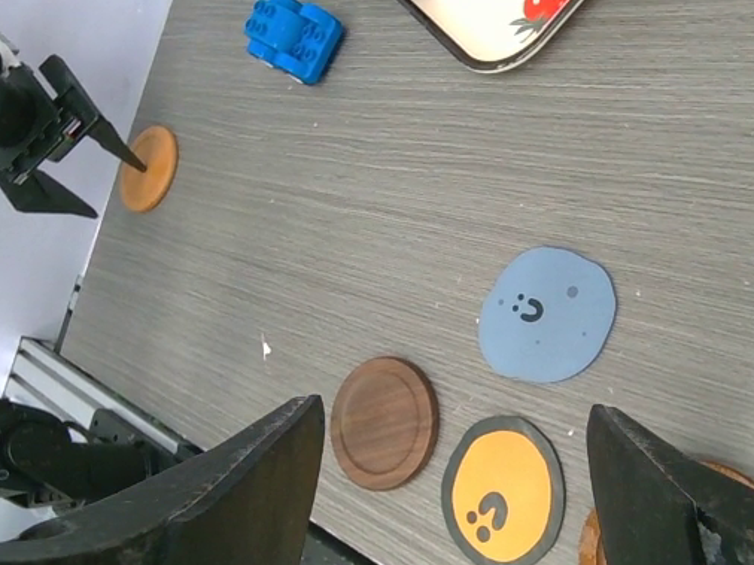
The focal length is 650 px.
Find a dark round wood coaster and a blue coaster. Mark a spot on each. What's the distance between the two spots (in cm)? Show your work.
Dark round wood coaster: pixel (386, 400), depth ≈ 43.4 cm
Blue coaster: pixel (549, 310), depth ≈ 38.4 cm
Difference across the image ≈ 11.7 cm
Depth difference = 43.4 - 38.4 = 5.0 cm
Distance = √(difference across the image² + depth difference²) = √(11.7² + 5.0²) = 12.7 cm
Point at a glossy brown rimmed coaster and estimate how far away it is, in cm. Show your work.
Position in the image: (145, 184)
Edges: (129, 209), (169, 130)
Size in the image = √((169 - 129)² + (209 - 130)²) = 89 px
Physical size ≈ 9.0 cm
Depth = focal length · physical size / size in the image = 650 · 9.0 / 89 = 65.7 cm
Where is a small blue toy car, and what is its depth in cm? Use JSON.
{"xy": [294, 33], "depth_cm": 52.3}
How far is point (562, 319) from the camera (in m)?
0.378
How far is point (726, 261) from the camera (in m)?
0.334
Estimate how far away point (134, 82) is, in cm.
70.7
